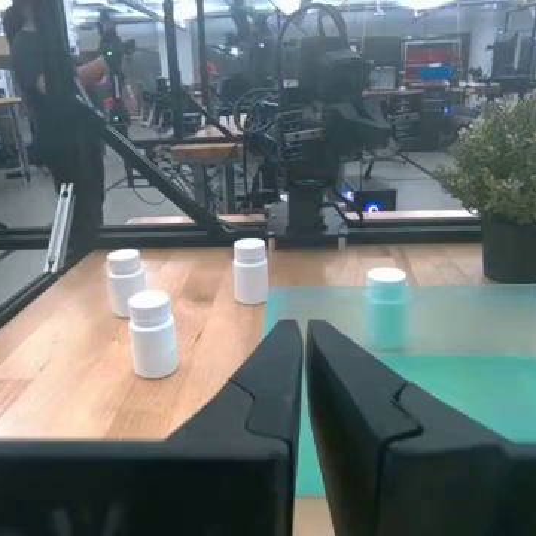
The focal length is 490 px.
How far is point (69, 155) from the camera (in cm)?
73.7
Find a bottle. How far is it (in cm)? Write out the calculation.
Location: (154, 343)
Edges: (149, 290), (155, 376)
Size in the image = √((155 − 149)² + (376 − 290)²) = 86 px
Physical size ≈ 7.6 cm
Depth = focal length × physical size ÷ size in the image = 490 × 7.6 ÷ 86 = 43.3 cm
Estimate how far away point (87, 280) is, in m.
0.658
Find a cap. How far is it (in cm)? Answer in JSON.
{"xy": [249, 246], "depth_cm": 54.9}
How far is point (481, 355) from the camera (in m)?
0.440
